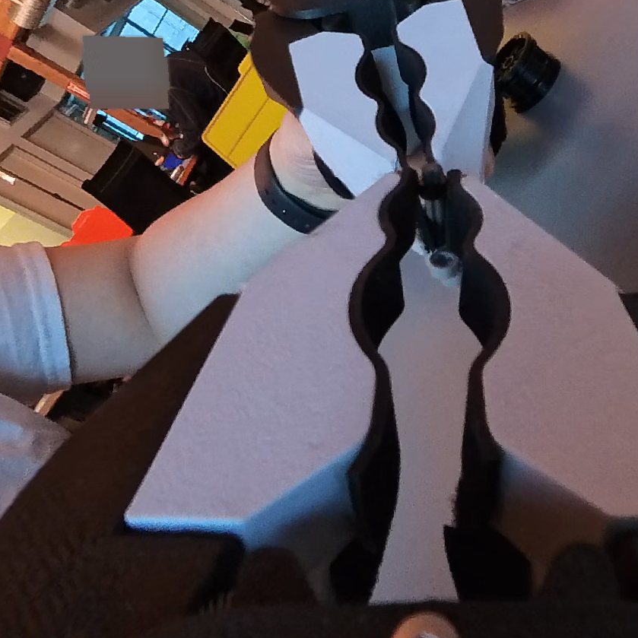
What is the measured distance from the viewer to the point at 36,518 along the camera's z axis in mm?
75

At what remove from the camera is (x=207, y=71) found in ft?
10.894

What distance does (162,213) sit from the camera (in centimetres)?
278.8

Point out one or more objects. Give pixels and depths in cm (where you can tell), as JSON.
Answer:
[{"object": "black wheel", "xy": [528, 69], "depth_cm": 23.9}, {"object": "thin dark pin", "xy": [435, 220]}]

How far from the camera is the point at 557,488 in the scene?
67 mm

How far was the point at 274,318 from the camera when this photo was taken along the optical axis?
0.094 meters

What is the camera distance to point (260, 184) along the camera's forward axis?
35.6cm

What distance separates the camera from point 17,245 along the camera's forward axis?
474 millimetres

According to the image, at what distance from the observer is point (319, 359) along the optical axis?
87mm
